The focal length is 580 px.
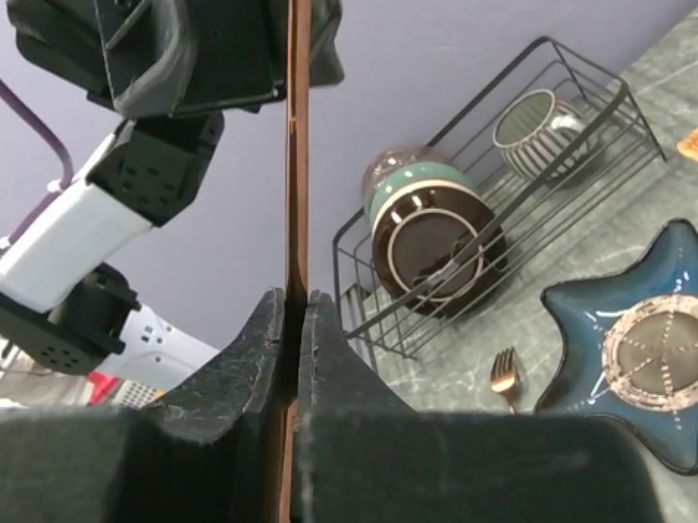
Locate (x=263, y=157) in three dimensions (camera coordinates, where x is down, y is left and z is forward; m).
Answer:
(-0.144, 0.119, 0.794)

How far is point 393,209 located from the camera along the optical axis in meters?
0.701

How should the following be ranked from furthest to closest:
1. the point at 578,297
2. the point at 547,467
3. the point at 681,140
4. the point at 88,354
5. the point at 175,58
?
the point at 681,140
the point at 578,297
the point at 88,354
the point at 175,58
the point at 547,467

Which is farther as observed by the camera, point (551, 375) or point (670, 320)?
point (551, 375)

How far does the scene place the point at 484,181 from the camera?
0.841m

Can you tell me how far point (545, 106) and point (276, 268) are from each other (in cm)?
45.8

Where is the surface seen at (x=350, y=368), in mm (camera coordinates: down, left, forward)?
(17, 0, 94)

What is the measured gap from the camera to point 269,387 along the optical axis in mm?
87

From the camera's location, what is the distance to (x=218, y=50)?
0.211 metres

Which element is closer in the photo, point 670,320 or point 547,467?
point 547,467

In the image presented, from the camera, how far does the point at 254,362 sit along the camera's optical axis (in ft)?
0.316

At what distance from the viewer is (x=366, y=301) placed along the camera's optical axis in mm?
901

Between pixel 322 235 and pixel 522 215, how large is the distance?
29.9 cm

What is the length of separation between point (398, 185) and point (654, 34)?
396 mm

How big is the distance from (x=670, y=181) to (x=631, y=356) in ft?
0.647

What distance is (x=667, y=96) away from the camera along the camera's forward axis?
65.7 cm

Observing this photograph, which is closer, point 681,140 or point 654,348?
point 654,348

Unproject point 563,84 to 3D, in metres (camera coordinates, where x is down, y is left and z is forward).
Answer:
(-0.237, -0.286, 0.775)

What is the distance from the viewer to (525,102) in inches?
27.28

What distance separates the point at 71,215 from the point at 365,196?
19.63 inches

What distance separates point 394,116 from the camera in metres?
0.788

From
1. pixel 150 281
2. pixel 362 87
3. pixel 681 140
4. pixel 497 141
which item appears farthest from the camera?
pixel 150 281

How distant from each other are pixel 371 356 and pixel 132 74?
0.652 metres
